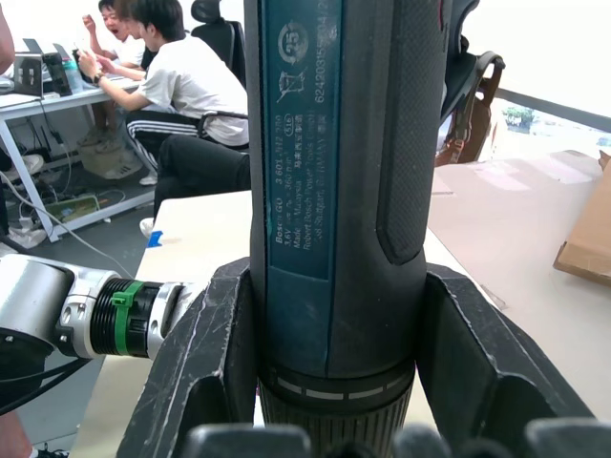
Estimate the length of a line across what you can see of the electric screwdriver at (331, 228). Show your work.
Real span ≈ 3.2 cm
Edge pixels: (252, 228), (425, 228)
Apparent span = 425 - 252 = 173 px
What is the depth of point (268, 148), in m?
0.065
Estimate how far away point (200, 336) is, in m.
0.062
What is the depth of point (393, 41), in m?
0.057
